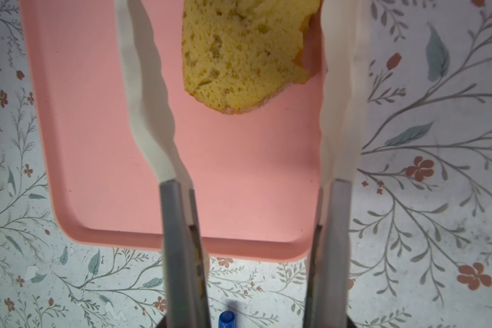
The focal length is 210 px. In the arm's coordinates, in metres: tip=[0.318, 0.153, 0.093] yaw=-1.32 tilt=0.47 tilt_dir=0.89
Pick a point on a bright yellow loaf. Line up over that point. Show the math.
Bright yellow loaf: pixel (245, 30)
Where the gripper would land: (282, 233)
Gap right in the image ≈ -0.020 m
Gap up in the image ≈ 0.132 m
Image right, in the arm's axes = (cos(yaw), sin(yaw)) = (cos(-1.32), sin(-1.32)) = (0.248, -0.969)
Image up, in the arm's axes = (-sin(yaw), cos(yaw)) = (0.969, 0.248)
Move = gap right × image right + gap up × image up = -0.020 × (0.248, -0.969) + 0.132 × (0.969, 0.248) = (0.123, 0.052) m
Goal = tip + move = (0.318, 0.153) + (0.123, 0.052) = (0.441, 0.205) m
Distance to move = √(0.123² + 0.052²) = 0.134 m
Lined up before the move (within 0.02 m)? 0.134 ≥ 0.02, so no
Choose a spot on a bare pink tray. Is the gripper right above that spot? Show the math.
Bare pink tray: pixel (251, 156)
Where the gripper would land: (282, 233)
Gap right in the image ≈ -0.025 m
Gap up in the image ≈ 0.057 m
Image right, in the arm's axes = (cos(yaw), sin(yaw)) = (cos(-1.32), sin(-1.32)) = (0.248, -0.969)
Image up, in the arm's axes = (-sin(yaw), cos(yaw)) = (0.969, 0.248)
Move = gap right × image right + gap up × image up = -0.025 × (0.248, -0.969) + 0.057 × (0.969, 0.248) = (0.049, 0.038) m
Goal = tip + move = (0.318, 0.153) + (0.049, 0.038) = (0.367, 0.191) m
Distance to move = √(0.049² + 0.038²) = 0.062 m
Lined up (within 0.02 m)? 0.062 ≥ 0.02, so no
